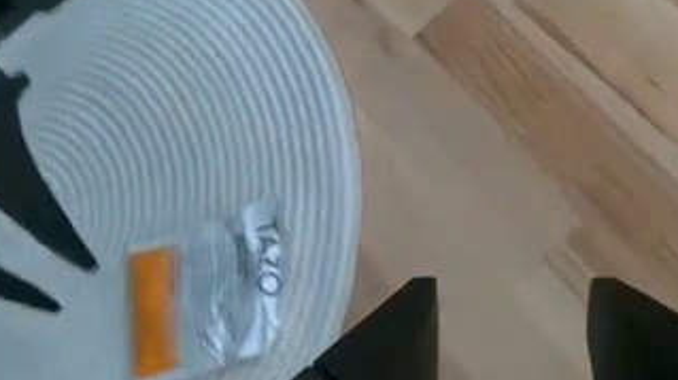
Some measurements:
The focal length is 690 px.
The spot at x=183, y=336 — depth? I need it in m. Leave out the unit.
0.307
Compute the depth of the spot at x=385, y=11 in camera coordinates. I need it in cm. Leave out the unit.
32.5
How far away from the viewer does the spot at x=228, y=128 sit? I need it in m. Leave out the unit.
0.336
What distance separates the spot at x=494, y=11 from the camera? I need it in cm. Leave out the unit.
30.3
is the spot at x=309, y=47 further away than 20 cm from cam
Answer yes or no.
Yes.
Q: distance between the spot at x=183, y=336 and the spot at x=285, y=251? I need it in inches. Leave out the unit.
2.2
